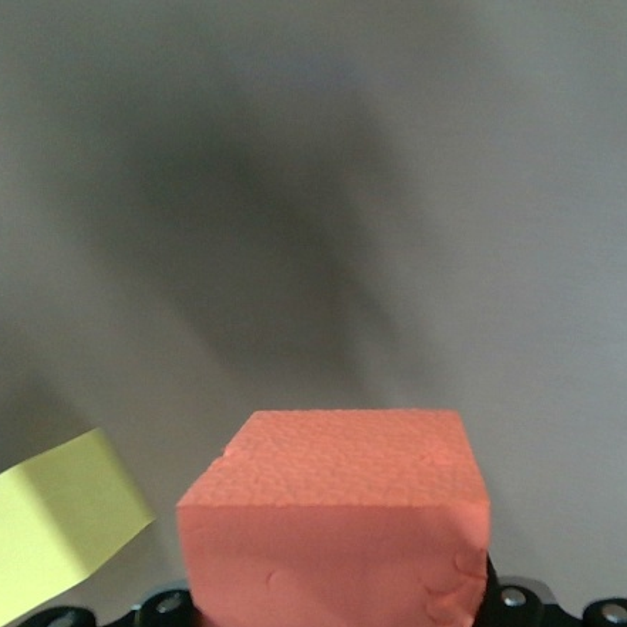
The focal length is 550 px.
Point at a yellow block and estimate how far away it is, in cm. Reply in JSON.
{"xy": [37, 529], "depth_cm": 23.4}
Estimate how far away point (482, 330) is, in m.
0.256
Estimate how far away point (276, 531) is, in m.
0.107
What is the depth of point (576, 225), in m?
0.242
